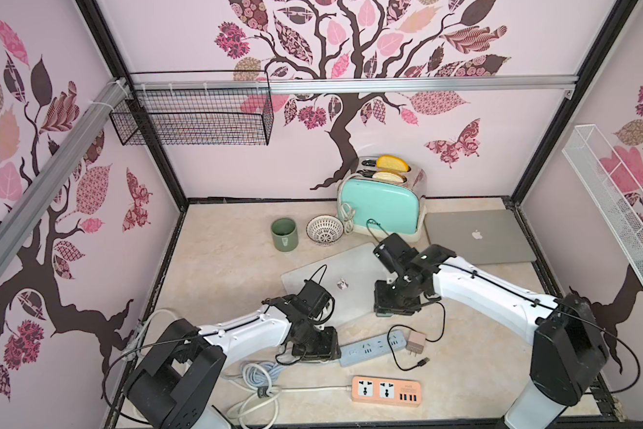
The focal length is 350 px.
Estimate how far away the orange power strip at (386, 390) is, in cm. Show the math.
Edges: (351, 387), (421, 393)
True size ≈ 16.2 cm
Apparent size = √((421 - 351)² + (393 - 387)²) = 70 px
Distance = focal length · true size / apparent size = 350 · 16.2 / 70 = 81.0 cm
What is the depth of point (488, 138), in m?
1.108
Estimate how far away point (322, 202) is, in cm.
123.5
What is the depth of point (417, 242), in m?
1.108
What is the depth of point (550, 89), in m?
1.009
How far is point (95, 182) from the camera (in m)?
0.831
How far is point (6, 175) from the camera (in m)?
0.608
